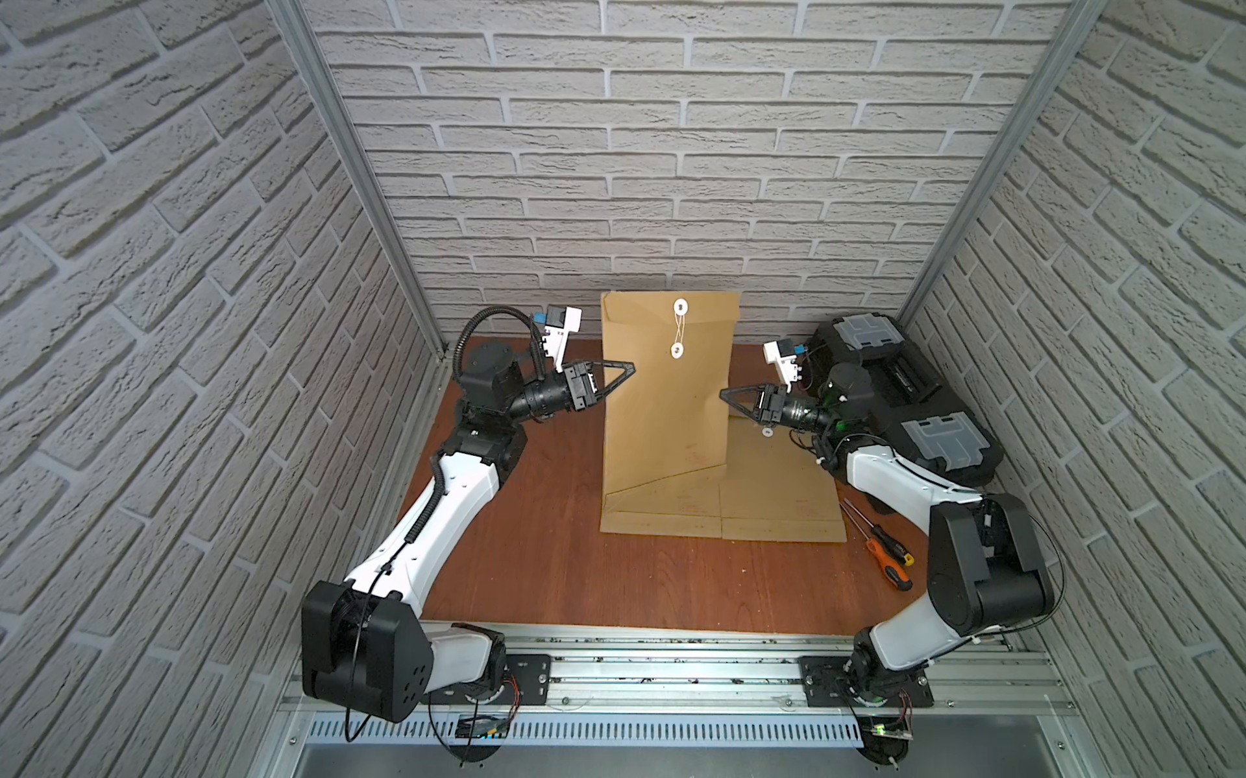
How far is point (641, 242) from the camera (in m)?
1.043
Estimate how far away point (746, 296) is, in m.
1.155
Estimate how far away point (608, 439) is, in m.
0.689
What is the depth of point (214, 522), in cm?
60.9
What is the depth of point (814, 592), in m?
0.851
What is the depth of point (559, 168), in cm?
91.2
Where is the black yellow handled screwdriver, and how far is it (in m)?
(878, 530), 0.910 m
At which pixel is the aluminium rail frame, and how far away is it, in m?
(595, 700), 0.742 m
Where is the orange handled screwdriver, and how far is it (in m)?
(901, 581), 0.841 m
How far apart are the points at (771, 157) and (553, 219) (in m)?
0.453
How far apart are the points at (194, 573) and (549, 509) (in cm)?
52.3
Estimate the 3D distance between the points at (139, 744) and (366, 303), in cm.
71.2
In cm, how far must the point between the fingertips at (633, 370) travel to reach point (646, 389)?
3.5
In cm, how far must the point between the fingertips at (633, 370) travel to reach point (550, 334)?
12.6
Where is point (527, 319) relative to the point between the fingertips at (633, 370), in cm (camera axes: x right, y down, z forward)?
-13.7, -6.3, -6.2
